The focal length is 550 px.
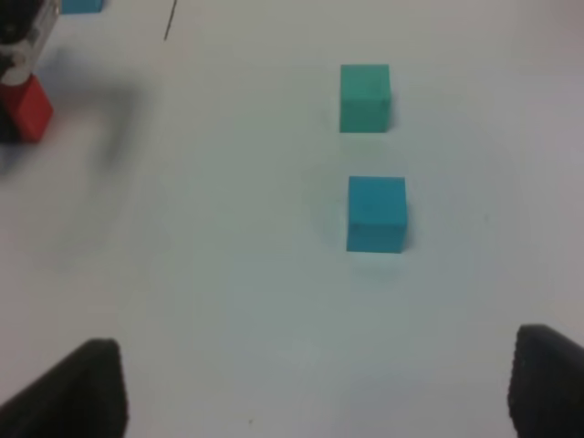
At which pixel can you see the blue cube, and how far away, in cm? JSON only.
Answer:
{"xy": [376, 213], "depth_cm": 37.8}

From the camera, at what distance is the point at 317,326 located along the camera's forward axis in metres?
0.370

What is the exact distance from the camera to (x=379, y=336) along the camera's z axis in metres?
0.364

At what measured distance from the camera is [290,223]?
0.420 metres

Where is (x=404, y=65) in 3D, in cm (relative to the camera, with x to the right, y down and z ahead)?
(10.4, -14.5, 52.4)

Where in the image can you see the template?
[82,5]

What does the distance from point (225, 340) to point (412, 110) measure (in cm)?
26.0

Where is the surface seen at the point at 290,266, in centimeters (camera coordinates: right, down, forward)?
(-0.2, 3.4, 39.7)

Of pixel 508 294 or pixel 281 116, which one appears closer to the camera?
pixel 508 294

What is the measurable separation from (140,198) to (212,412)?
181 millimetres

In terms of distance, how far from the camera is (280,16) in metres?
0.573

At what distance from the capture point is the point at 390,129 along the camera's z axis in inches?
18.73

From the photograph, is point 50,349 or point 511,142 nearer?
point 50,349

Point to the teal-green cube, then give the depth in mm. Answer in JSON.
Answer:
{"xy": [365, 98], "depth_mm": 444}

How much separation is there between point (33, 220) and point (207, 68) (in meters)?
0.210

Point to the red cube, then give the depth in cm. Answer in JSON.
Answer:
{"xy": [27, 109], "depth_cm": 46.4}

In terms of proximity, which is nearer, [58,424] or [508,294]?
[58,424]

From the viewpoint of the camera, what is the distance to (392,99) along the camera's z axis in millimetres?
497

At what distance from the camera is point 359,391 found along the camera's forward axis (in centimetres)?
34.3

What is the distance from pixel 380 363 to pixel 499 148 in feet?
0.710

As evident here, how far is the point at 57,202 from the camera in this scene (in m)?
0.436
